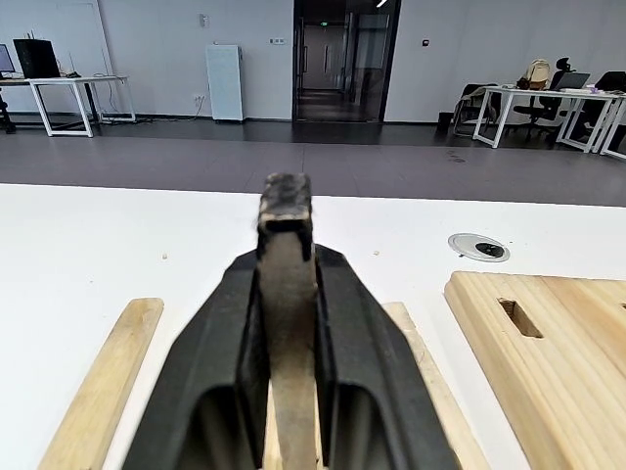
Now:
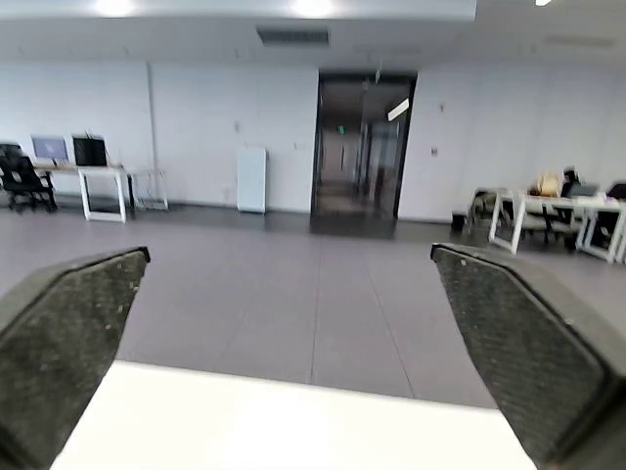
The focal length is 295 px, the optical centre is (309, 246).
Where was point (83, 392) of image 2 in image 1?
on the gripper
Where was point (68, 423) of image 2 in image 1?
on the gripper
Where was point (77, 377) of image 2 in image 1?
on the gripper
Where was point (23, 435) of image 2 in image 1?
on the gripper
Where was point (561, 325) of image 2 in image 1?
on the gripper
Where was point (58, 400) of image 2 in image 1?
on the gripper
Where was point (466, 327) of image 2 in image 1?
on the gripper
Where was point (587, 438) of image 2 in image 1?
on the gripper
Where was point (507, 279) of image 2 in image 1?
on the gripper
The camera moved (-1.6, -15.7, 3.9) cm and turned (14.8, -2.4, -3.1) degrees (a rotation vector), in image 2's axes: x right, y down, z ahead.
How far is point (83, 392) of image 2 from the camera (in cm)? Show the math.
Same point in image 1: it moves with the camera, so can't triangulate
Depth ≈ 7.1 cm
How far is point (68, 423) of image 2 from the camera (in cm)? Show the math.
Same point in image 1: it moves with the camera, so can't triangulate
Depth ≈ 6.5 cm
